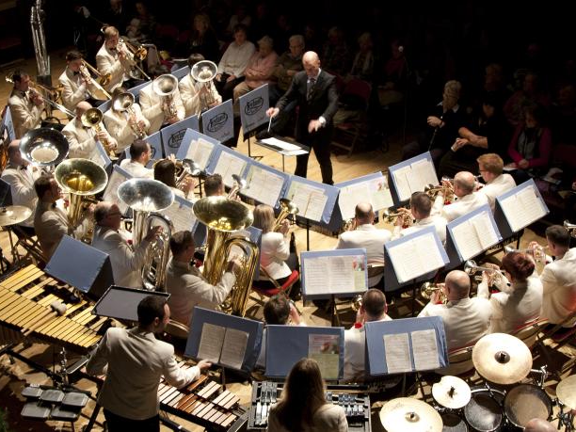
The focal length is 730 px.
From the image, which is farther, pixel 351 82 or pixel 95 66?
pixel 95 66

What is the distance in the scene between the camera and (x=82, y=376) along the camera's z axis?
5.49m

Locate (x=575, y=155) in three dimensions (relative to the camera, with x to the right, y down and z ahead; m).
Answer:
(3.12, -0.65, 7.93)

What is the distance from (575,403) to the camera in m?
4.54

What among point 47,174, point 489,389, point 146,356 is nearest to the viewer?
point 146,356

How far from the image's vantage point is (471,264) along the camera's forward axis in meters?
6.17

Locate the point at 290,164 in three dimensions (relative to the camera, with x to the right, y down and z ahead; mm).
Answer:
(31, -680, 9578)

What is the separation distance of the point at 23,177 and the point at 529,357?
5.05 m

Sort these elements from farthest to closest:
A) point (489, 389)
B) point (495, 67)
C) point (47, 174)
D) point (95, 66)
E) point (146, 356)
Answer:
point (95, 66) > point (495, 67) > point (47, 174) > point (489, 389) > point (146, 356)

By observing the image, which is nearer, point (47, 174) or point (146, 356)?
point (146, 356)

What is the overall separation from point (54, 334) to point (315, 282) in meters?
2.05

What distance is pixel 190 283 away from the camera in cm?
562

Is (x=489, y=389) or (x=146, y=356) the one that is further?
(x=489, y=389)

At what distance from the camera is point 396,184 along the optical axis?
7209mm

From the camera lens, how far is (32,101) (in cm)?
886

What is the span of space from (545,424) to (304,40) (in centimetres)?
770

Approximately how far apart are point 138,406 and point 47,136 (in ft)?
12.8

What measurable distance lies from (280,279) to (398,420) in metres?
2.16

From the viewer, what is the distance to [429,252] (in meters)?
6.14

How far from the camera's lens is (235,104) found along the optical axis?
10215 millimetres

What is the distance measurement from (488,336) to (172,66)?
283 inches

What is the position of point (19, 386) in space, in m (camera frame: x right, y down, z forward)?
(-2.23, 1.42, 6.05)

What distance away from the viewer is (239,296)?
5.70 metres
